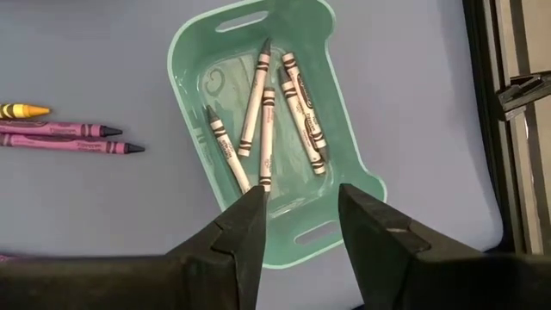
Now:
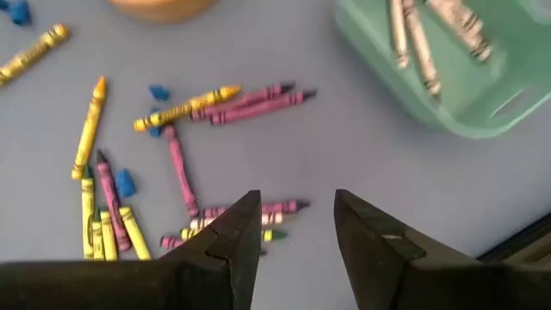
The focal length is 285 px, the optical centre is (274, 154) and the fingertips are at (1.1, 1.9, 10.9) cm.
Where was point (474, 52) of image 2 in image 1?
[314, 164]
